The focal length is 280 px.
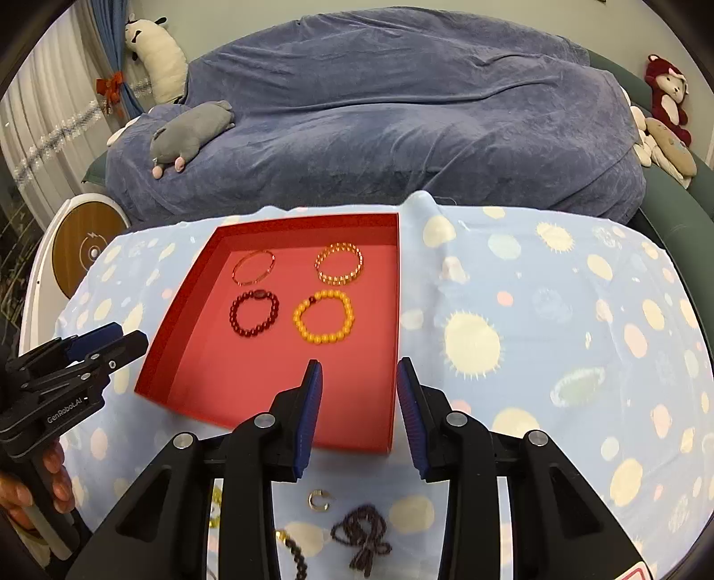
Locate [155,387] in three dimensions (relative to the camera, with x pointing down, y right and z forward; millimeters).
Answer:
(91, -210, 221)

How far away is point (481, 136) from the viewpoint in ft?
2.201

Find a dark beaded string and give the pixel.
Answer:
(362,536)

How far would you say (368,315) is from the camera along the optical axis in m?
0.277

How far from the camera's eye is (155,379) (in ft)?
0.726

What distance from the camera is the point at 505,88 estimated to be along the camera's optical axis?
29.20 inches

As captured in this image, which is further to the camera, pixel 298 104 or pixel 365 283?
pixel 298 104

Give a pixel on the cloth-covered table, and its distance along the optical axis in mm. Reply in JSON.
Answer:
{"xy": [536, 312], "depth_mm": 254}

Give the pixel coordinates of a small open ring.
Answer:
(319, 500)

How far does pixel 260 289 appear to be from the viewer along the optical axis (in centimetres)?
31.1

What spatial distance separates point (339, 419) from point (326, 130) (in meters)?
0.845

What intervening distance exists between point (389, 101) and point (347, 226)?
912 millimetres

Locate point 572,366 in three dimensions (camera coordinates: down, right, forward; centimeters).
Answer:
(6.6, 21.4, 21.0)

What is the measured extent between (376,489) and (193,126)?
48.77 inches

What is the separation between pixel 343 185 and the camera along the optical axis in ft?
2.592

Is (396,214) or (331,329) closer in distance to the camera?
(331,329)

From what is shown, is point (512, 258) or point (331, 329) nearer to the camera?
point (331, 329)

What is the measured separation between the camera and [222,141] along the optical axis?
0.870m

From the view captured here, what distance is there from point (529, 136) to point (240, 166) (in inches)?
37.52

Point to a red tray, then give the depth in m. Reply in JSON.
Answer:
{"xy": [179, 304], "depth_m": 0.267}

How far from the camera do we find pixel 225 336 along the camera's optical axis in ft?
0.921
